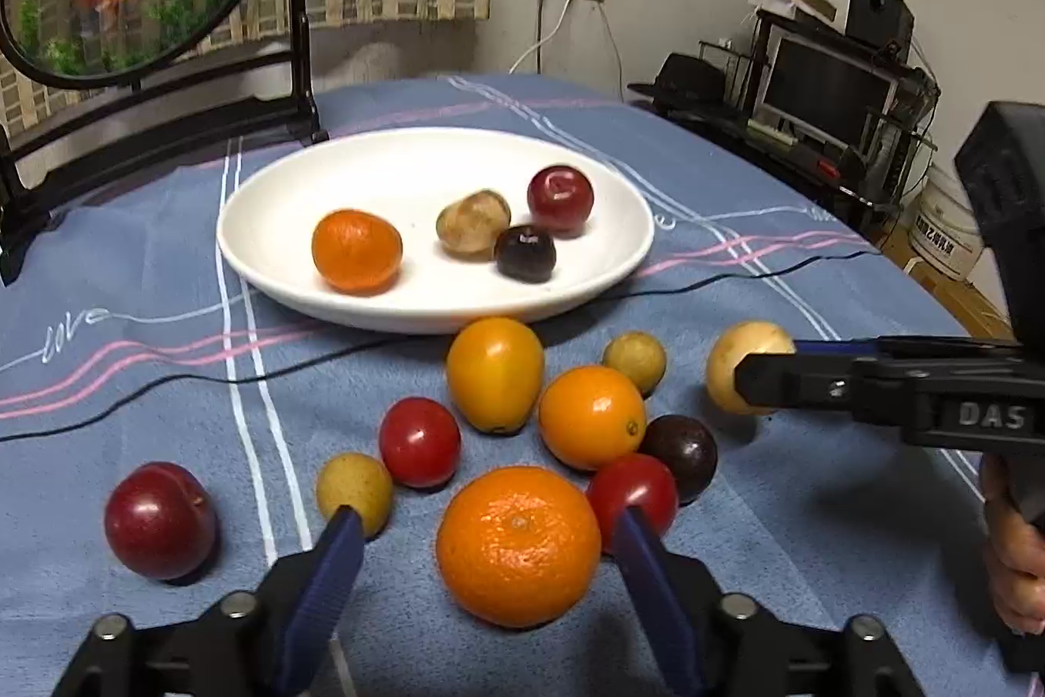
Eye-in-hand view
Question: In this gripper camera view, is the large tangerine at pixel (519,544) too wide to fit between fingers that open to 0.8 in? Reply YES or NO.
Answer: YES.

Question: In the wrist camera image, does the large tangerine at pixel (519,544) need to be moved right or left to be at the lone red plum at pixel (161,521)?
Answer: Left.

